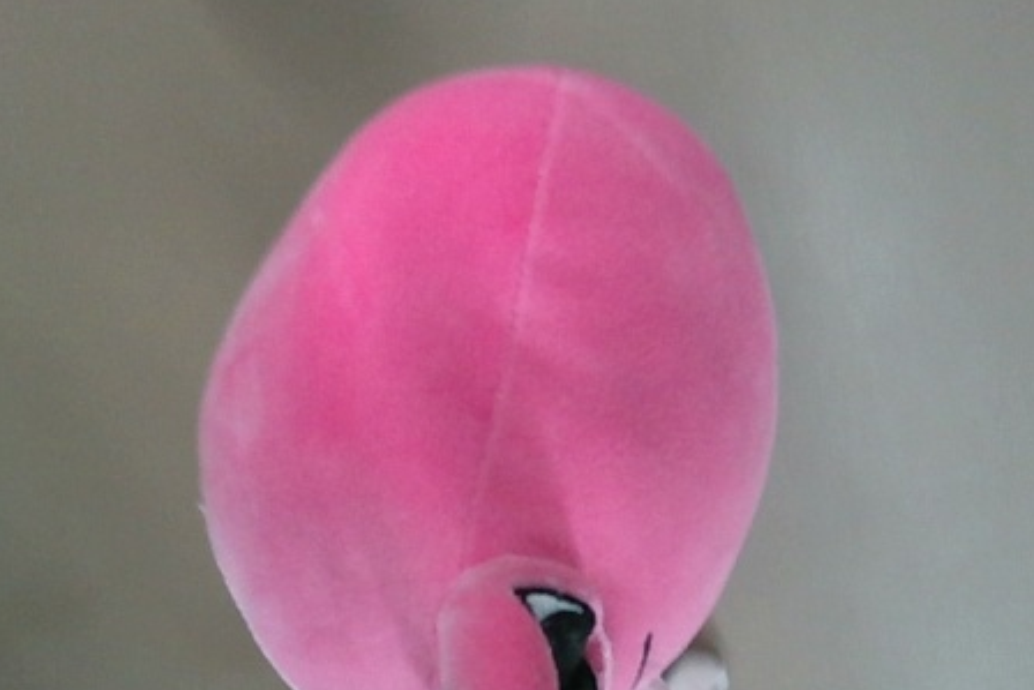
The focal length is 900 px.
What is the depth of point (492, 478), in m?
0.167
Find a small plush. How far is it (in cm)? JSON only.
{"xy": [492, 381], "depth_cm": 17.0}
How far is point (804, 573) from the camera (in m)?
0.637
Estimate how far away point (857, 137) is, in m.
0.439
